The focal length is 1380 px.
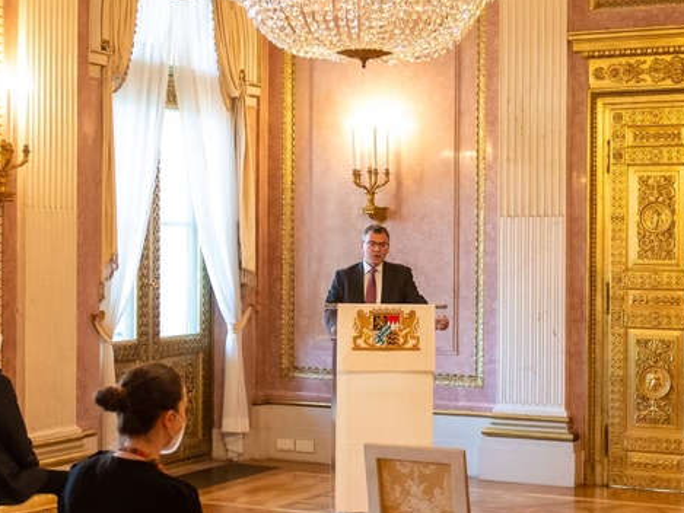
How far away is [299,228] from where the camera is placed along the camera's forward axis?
9765 mm

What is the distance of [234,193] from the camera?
938 cm

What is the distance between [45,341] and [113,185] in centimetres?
108

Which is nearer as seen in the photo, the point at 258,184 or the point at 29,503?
the point at 29,503

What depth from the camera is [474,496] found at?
27.2 feet

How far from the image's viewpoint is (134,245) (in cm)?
818

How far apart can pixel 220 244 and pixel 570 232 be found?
231cm

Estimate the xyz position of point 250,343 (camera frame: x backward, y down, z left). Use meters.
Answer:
(-9.73, 0.61, 0.65)

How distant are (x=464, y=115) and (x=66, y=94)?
2848 mm

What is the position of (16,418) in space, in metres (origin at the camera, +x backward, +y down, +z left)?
(-5.66, 0.67, 1.34)

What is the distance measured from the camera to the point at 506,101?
896 cm

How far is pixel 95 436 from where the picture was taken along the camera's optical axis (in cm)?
787

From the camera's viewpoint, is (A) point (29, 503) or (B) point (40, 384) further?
(B) point (40, 384)

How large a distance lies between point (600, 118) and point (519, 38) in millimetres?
735

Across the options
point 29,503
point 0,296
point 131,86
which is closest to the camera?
point 29,503

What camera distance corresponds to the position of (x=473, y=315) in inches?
360

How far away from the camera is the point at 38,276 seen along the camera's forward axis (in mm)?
7358

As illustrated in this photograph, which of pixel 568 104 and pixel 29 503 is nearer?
pixel 29 503

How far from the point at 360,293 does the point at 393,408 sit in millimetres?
1160

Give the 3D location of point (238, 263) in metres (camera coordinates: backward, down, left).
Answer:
(-9.39, 0.05, 0.71)

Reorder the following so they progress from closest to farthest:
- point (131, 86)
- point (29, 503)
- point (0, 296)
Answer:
1. point (29, 503)
2. point (0, 296)
3. point (131, 86)

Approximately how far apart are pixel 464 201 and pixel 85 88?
2725 mm

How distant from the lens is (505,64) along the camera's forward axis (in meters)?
8.95
